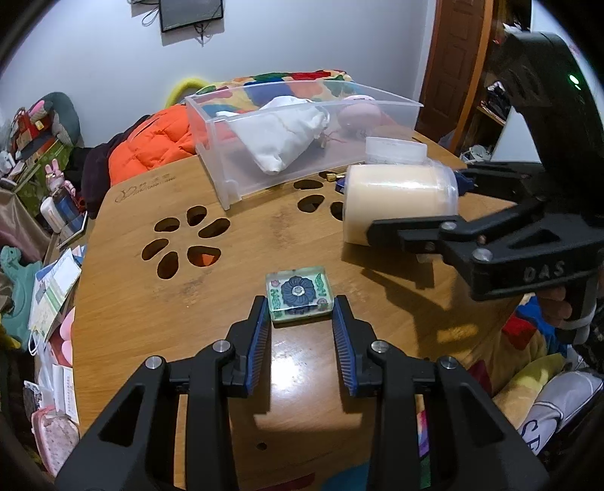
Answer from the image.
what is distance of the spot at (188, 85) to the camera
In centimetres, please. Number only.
115.8
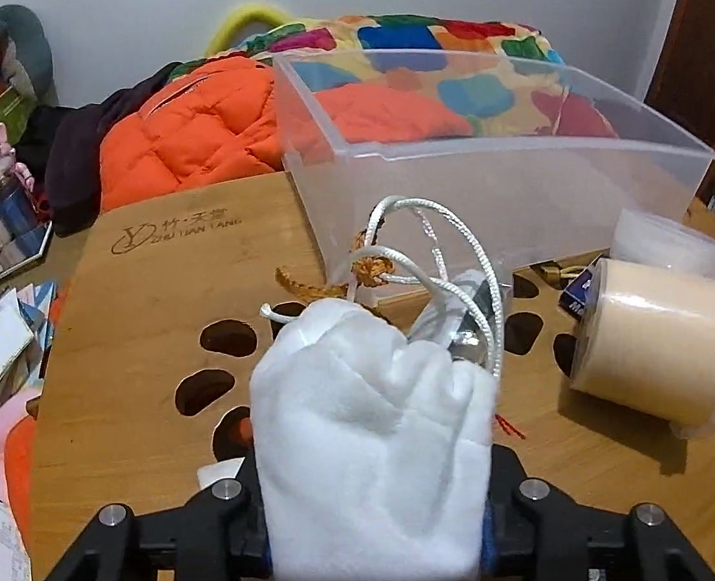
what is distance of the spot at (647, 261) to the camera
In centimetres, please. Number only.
14.7
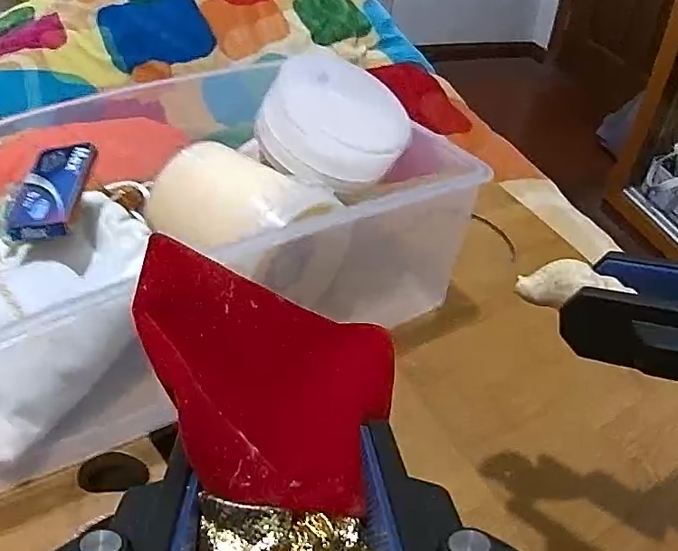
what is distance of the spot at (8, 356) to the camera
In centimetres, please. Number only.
13.1
